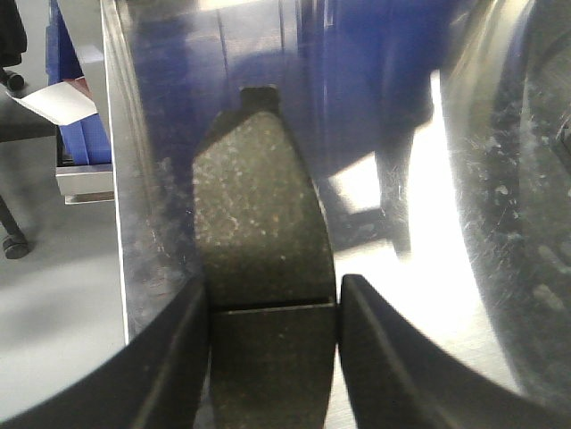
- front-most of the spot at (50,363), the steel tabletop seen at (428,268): The steel tabletop seen at (428,268).
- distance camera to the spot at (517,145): 43.0 cm.
